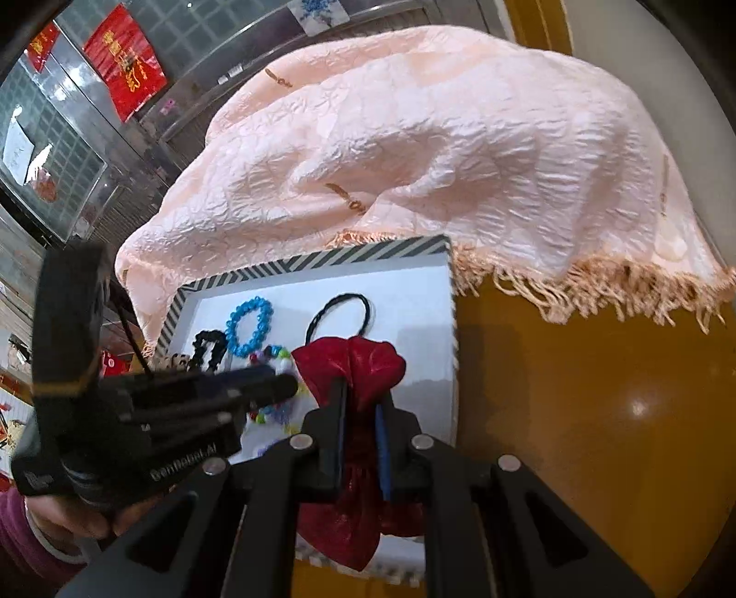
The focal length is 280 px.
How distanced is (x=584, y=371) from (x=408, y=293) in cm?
14.8

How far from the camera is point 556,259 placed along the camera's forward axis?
0.16 metres

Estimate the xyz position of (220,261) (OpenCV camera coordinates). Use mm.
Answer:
(-179, -70, 336)

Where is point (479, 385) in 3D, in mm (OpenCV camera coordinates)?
(82, 48, 171)

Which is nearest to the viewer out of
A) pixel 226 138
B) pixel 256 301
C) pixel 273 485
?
pixel 273 485

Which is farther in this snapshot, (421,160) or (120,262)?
(120,262)

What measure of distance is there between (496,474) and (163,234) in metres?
0.39

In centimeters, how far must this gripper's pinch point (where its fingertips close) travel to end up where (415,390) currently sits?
6.8

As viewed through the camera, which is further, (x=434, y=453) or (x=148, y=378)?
(x=148, y=378)

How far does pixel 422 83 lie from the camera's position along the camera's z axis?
16.9 centimetres

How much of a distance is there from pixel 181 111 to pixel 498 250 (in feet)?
2.08

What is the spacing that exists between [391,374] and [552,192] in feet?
0.50

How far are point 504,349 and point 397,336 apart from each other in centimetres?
7.9

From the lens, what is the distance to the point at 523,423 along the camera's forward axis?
5.75 inches

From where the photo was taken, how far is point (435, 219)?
229 mm

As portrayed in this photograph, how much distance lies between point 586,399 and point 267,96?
535mm

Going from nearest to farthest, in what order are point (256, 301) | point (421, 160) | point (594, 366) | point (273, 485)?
1. point (273, 485)
2. point (594, 366)
3. point (421, 160)
4. point (256, 301)

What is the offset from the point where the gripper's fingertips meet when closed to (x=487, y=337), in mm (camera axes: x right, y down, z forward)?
(92, -20, 55)

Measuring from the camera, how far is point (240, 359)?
0.858ft

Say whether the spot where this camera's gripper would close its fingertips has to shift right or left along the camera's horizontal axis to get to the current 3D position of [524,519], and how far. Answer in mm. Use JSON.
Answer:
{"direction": "right", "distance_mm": 38}

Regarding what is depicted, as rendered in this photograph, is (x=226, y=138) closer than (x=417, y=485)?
No

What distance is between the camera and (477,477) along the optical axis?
6.5 centimetres

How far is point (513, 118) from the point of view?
0.12m

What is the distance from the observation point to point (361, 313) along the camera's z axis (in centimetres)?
22.9

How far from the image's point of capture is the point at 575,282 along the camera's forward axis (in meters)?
0.16

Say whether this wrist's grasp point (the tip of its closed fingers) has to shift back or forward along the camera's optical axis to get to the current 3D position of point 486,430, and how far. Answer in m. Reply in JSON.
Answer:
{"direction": "forward", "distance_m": 0.026}

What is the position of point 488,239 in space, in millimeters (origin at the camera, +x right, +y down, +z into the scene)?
(107, -61, 206)
